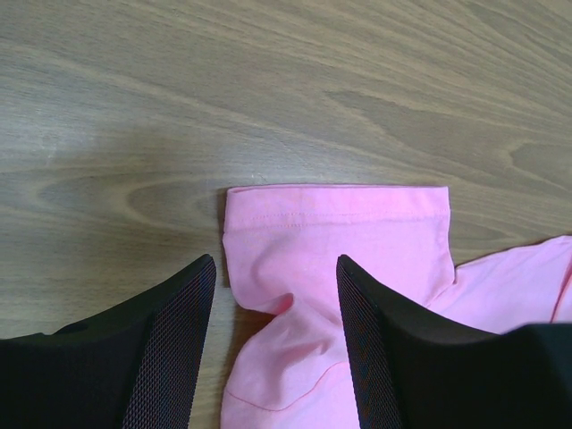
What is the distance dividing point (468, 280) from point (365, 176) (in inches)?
5.53

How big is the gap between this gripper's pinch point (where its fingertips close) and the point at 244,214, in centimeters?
5.4

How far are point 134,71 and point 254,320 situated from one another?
0.148 m

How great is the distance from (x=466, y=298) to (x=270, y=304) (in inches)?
7.41

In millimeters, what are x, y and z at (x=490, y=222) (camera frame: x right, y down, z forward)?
(173, 3, 299)

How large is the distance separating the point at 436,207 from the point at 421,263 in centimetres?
4.3

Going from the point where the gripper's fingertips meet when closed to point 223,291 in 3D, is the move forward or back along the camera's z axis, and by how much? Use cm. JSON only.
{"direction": "forward", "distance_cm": 5.0}

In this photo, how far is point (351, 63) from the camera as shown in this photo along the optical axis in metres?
0.216

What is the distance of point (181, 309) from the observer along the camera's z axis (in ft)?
0.346

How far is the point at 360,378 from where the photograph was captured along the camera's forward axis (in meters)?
0.105

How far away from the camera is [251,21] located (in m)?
0.185

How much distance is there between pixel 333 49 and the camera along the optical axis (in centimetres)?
20.9

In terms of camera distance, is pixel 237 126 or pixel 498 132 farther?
pixel 498 132

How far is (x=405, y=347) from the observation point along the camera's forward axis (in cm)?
6.4

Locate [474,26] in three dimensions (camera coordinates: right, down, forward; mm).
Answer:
(139, -145, 259)

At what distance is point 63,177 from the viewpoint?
0.157 meters

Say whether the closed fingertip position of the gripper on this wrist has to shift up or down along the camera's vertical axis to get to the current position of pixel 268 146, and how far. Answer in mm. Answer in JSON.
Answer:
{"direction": "up", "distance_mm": 58}

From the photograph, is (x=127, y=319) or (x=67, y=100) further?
(x=67, y=100)

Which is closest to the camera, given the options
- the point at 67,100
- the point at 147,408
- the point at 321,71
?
the point at 147,408

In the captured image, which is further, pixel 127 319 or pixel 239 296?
pixel 239 296

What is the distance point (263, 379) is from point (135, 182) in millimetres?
129

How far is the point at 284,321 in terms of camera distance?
188 millimetres

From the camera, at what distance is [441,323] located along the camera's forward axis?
0.253 ft

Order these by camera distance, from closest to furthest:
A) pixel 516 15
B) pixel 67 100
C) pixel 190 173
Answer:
1. pixel 67 100
2. pixel 190 173
3. pixel 516 15

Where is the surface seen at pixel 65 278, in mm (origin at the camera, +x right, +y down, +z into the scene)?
(-105, 28, 163)

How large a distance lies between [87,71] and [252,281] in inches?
5.26

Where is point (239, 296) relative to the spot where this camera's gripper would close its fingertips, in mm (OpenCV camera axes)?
(-22, 28, 52)
